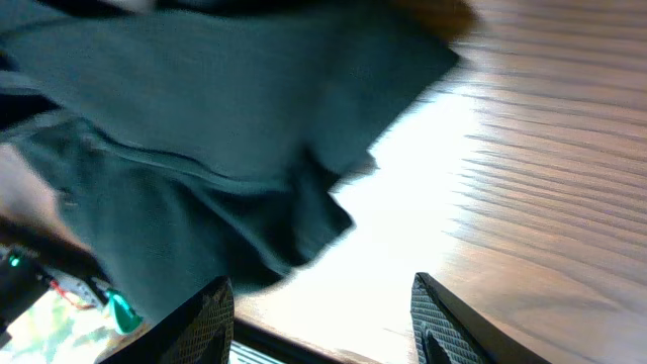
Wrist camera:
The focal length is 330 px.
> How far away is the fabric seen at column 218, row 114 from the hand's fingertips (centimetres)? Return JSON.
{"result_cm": 8.2}
